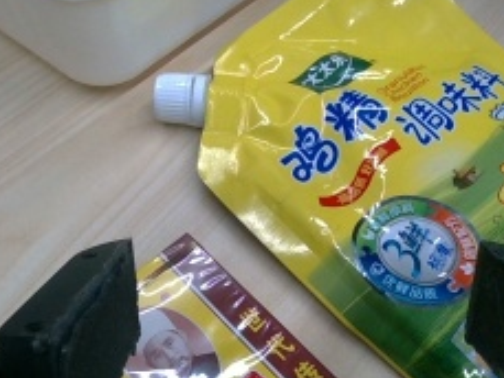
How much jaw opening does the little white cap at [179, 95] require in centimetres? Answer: 2
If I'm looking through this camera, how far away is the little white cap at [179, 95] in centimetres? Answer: 19
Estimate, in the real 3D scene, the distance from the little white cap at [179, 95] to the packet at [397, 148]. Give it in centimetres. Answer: 9
